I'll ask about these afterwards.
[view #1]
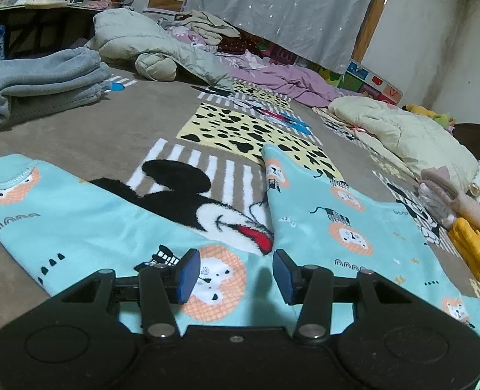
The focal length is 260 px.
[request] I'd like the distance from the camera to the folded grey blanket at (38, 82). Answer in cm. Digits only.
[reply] 22.2
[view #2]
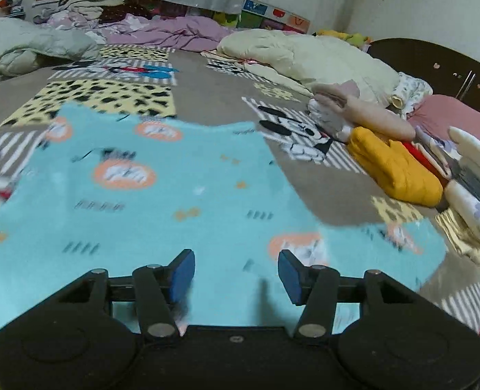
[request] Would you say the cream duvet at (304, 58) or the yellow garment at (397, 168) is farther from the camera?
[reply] cream duvet
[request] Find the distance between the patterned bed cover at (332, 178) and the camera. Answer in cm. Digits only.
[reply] 38.7
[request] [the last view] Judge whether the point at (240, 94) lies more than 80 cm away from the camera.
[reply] no
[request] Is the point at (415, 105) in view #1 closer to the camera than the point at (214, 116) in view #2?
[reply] no
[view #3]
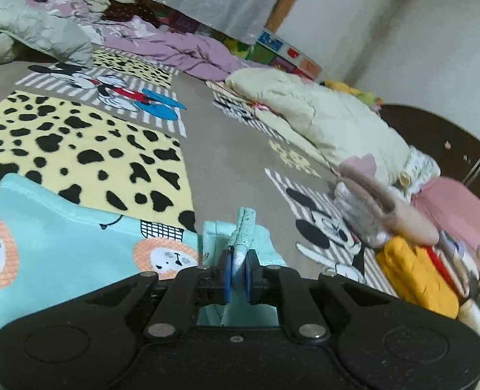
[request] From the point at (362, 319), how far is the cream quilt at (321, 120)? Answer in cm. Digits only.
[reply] 83.5
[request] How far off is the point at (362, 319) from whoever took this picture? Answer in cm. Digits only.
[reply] 6.0
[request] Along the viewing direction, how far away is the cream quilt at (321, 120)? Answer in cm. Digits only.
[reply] 80.6
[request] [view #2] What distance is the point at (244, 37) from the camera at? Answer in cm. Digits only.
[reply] 100.3
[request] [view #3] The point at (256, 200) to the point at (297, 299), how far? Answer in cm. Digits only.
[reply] 29.2
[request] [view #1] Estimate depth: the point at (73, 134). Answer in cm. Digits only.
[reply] 25.6
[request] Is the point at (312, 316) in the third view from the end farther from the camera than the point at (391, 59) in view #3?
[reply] no
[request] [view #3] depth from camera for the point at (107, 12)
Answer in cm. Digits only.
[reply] 77.3
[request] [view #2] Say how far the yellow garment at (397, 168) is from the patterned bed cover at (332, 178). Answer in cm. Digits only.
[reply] 14.1
